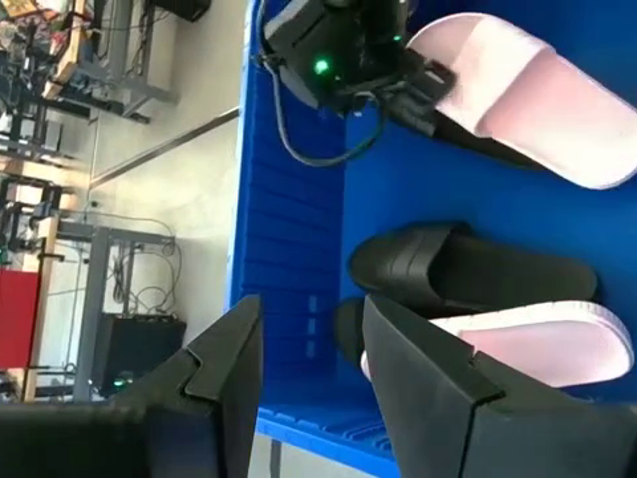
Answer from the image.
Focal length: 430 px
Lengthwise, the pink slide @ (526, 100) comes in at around 22.9 cm.
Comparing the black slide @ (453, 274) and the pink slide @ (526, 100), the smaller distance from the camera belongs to the pink slide.
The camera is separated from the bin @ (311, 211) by 60.9 cm.
